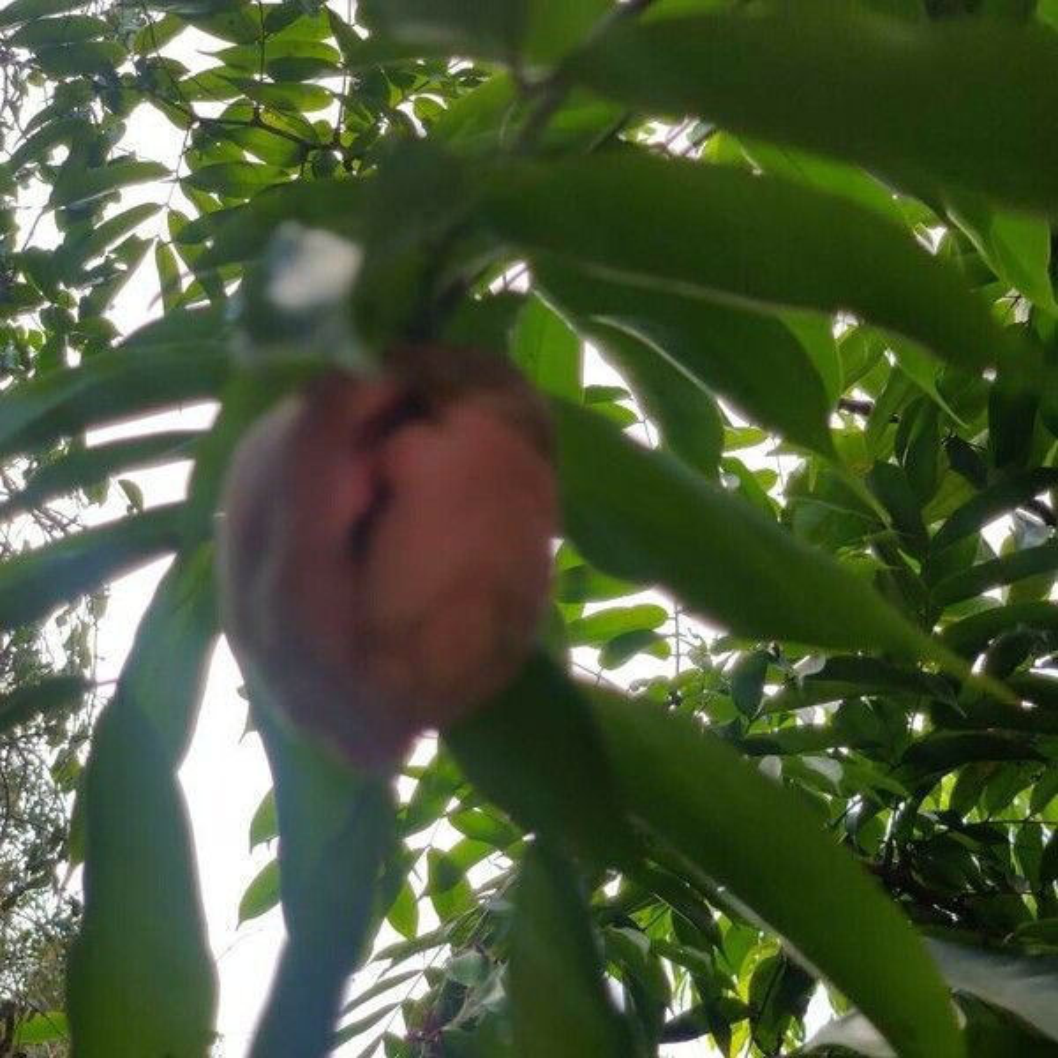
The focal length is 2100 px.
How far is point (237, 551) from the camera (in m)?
0.338
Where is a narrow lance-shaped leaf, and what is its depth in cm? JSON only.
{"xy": [743, 244], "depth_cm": 36.2}
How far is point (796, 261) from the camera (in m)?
0.366
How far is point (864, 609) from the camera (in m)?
0.404
